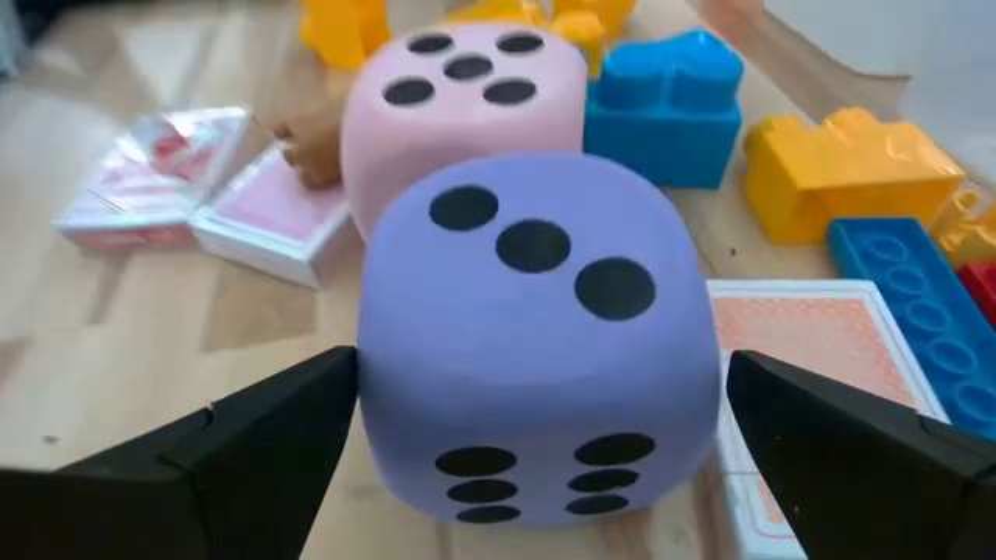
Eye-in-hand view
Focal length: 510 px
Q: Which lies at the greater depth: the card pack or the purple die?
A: The card pack.
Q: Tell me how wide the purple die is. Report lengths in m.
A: Roughly 0.071 m.
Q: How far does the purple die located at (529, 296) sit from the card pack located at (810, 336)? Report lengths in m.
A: Roughly 0.116 m.
